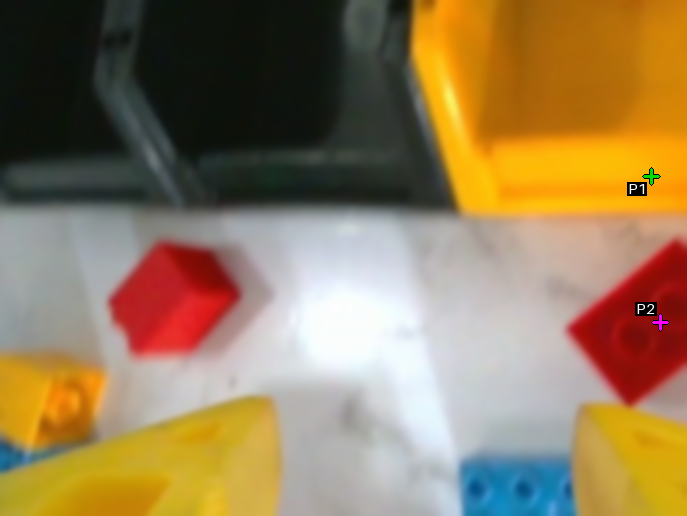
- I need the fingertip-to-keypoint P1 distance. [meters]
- It measures 0.140 metres.
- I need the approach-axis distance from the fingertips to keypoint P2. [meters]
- I'd say 0.106 metres.
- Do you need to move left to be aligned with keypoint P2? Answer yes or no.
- No.
